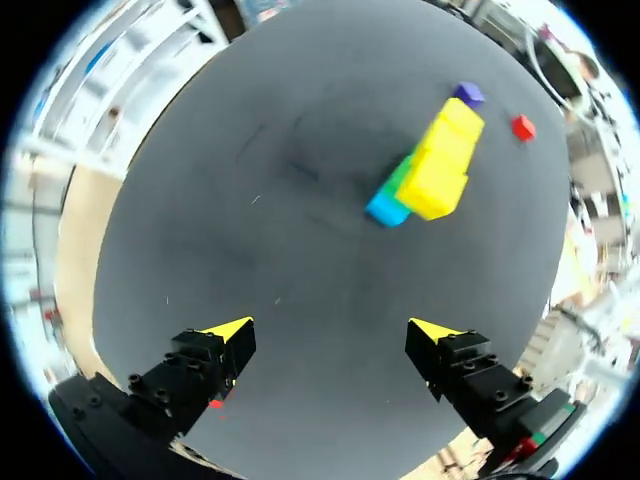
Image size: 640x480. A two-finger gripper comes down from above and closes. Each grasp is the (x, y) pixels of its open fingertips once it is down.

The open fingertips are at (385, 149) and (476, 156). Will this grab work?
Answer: Yes

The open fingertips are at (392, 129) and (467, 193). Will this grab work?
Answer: Yes

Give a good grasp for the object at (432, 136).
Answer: [[404, 123], [461, 203]]

